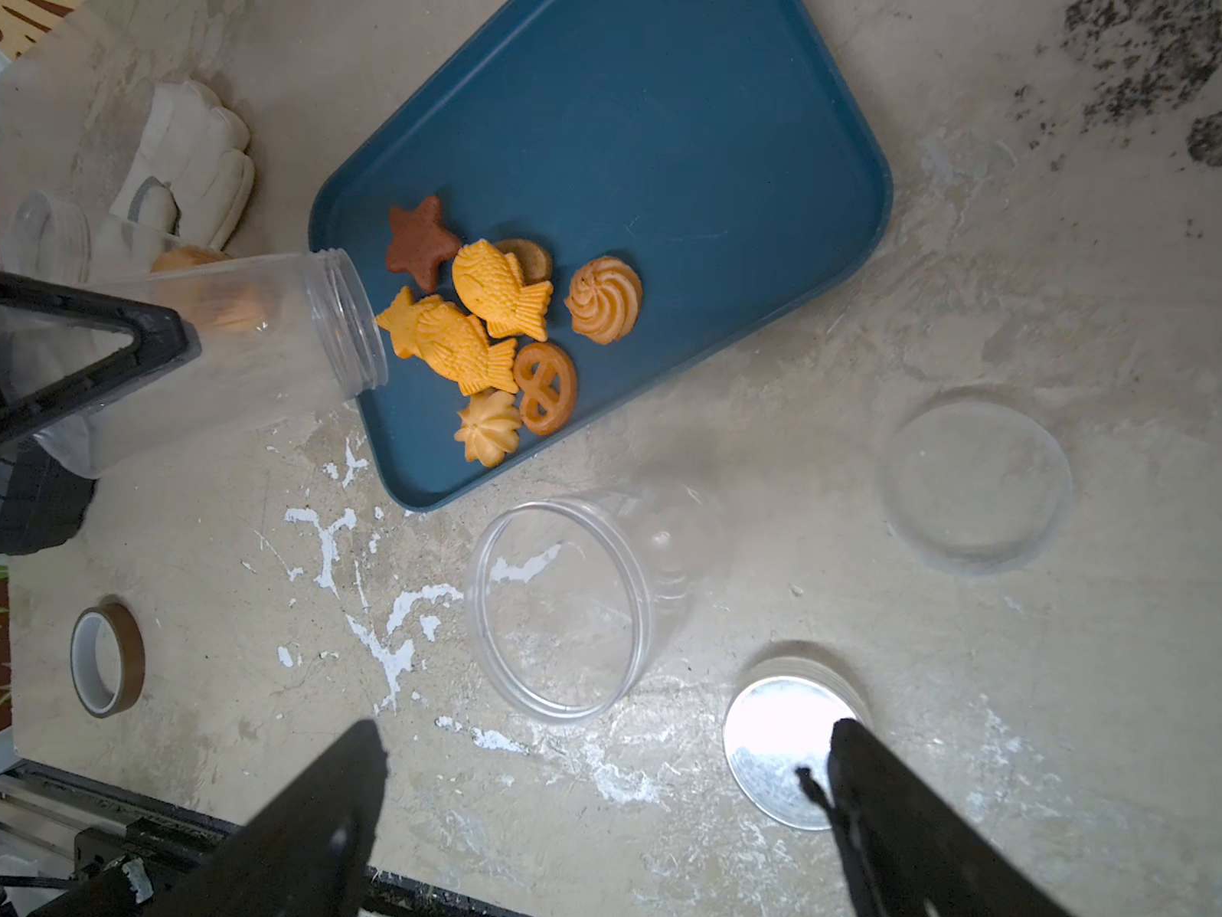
Question: Need the farther of the tray at [665, 118] and the bare tub at [561, 604] from the camera.
Answer: tray

Question: Give me the width of the cookies at [495, 289], please. (Unit: m) Digits only.
Answer: 0.032

Question: I'd like the real length of the cookies at [495, 289], please. (Unit: m) Digits only.
Answer: 0.061

Question: Compare the depth of the jar at [267, 334] and the cookies at [495, 289]. Which is farther?
Answer: cookies

